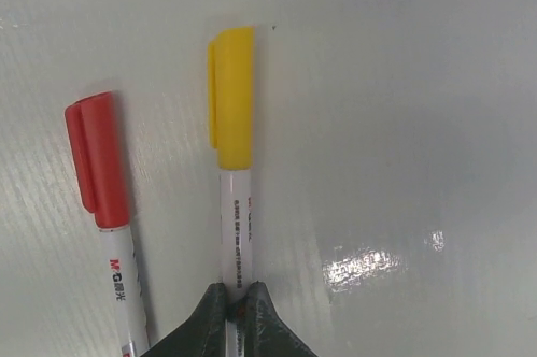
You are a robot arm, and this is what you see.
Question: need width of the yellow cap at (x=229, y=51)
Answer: 14 mm

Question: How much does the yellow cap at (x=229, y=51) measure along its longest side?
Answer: 41 mm

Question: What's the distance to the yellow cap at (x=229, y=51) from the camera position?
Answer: 122 mm

